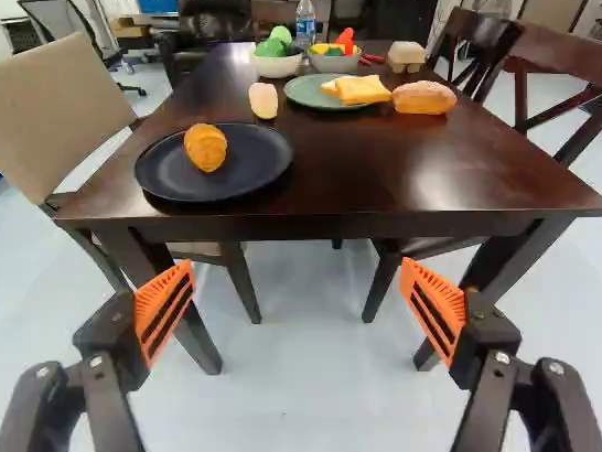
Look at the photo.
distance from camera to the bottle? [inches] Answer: 30.5
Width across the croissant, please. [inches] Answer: 2.6
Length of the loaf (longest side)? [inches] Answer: 5.2
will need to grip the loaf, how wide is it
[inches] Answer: 2.7
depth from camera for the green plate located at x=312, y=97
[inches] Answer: 25.8
